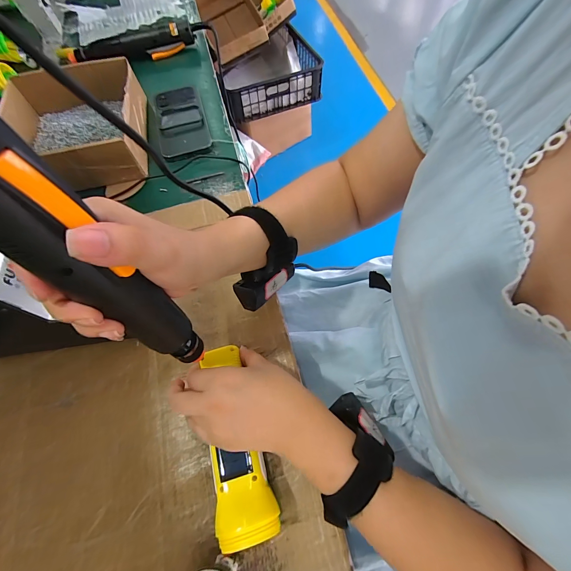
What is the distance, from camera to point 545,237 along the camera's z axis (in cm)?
15.7

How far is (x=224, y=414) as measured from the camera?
244 mm

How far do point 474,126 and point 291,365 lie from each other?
0.264 metres

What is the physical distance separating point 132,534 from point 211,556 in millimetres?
76

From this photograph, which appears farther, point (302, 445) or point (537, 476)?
point (302, 445)

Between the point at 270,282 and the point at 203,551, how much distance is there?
0.248m

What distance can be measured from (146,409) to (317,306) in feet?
0.813

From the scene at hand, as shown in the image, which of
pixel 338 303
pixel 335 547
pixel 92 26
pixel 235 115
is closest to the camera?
pixel 335 547

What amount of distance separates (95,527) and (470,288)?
376 millimetres

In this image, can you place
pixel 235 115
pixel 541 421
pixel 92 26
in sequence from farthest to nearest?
pixel 235 115
pixel 92 26
pixel 541 421

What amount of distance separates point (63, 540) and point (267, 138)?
132.0 cm

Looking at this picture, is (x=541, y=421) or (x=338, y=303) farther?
(x=338, y=303)

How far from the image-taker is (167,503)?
28.6 centimetres

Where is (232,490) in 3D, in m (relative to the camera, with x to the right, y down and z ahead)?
(-0.043, 0.168, 0.249)

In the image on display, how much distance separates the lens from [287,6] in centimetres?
112.7

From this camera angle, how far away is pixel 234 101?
3.419ft

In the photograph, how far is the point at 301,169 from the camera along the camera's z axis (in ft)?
5.084

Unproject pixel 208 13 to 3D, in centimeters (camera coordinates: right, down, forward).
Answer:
(-29.2, -103.4, 113.8)

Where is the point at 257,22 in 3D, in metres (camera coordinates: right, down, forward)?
(-0.110, -1.051, 1.189)

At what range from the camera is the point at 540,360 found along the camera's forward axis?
0.475 ft

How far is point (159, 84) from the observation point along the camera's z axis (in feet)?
1.839

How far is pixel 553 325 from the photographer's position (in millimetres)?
137

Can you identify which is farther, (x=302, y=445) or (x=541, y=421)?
(x=302, y=445)
